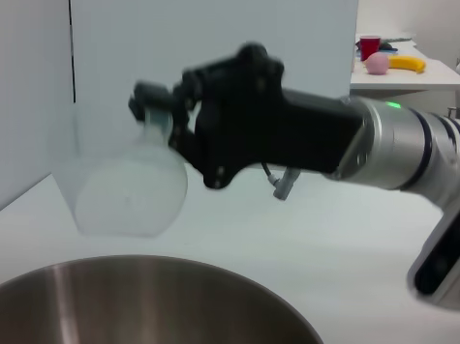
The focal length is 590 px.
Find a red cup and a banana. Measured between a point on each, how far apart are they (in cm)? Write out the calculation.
Red cup: at (368, 47), depth ≈ 189.3 cm
Banana: at (407, 63), depth ≈ 174.9 cm
Difference across the image ≈ 9.3 cm
Depth difference = 189.3 - 174.9 = 14.4 cm
Straight-line distance = sqrt(difference across the image^2 + depth difference^2) = sqrt(9.3^2 + 14.4^2) = 17.1 cm
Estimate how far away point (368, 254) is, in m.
0.600
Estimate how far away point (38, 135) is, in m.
0.798
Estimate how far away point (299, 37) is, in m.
0.788
